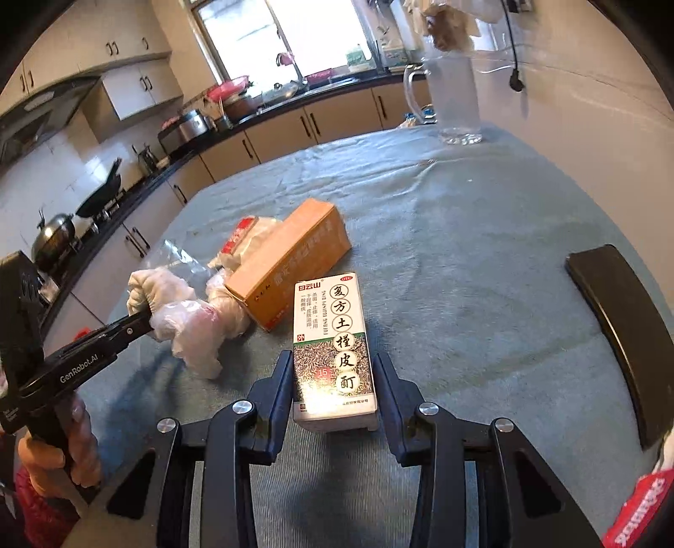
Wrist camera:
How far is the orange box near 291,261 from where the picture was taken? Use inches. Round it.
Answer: Approximately 7 inches.
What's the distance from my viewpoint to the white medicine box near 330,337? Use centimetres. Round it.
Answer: Its depth is about 12 centimetres.
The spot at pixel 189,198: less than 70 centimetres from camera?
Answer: No
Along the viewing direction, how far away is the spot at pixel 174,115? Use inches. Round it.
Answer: Maybe 58 inches.
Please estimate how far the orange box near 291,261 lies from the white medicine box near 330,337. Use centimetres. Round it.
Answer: 8 centimetres or so.
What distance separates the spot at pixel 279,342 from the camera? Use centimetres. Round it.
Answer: Looks like 18 centimetres.
